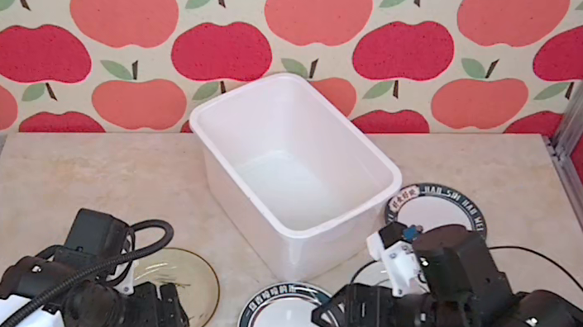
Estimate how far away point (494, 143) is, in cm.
123.5
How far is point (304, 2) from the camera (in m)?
1.047
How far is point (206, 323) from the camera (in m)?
0.946
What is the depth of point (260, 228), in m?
0.893
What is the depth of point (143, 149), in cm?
122.1
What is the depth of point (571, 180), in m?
1.237
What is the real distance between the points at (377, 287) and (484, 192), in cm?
58.2
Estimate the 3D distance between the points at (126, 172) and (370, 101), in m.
0.506
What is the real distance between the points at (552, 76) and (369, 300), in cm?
74.9
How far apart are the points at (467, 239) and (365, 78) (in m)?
0.656
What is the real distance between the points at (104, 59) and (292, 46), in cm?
35.0
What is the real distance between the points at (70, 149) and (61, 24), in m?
0.265
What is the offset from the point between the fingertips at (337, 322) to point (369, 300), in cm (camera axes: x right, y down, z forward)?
2.2, -4.2, -8.3
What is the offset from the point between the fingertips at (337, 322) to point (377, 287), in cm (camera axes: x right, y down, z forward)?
2.9, -5.8, -9.4
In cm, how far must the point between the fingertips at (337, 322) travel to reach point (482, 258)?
23.2
